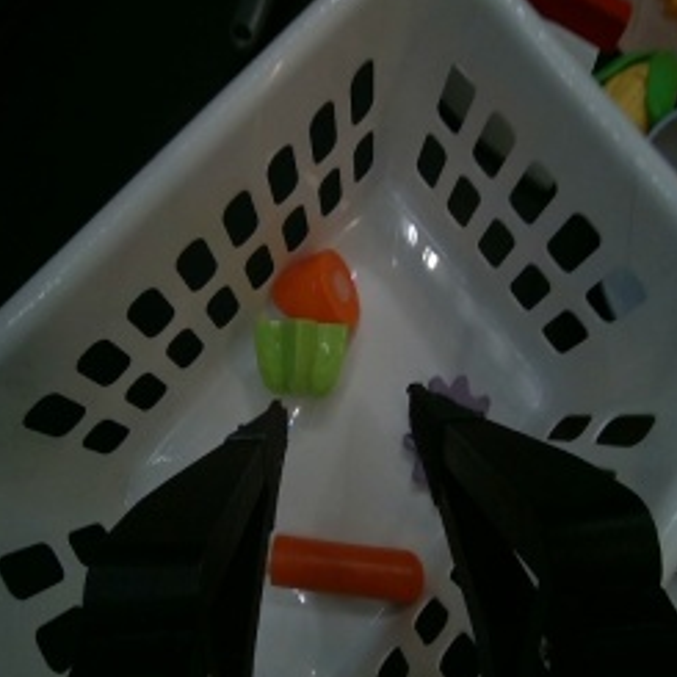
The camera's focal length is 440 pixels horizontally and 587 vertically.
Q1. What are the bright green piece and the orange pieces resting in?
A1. A white plastic basket

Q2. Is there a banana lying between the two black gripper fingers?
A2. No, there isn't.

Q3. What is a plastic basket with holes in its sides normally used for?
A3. It is normally used for holding, storing or carrying items.

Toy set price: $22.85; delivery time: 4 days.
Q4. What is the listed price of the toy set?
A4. The toy set is listed at $22.85.

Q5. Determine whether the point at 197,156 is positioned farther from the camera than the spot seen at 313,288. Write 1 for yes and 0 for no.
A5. 0

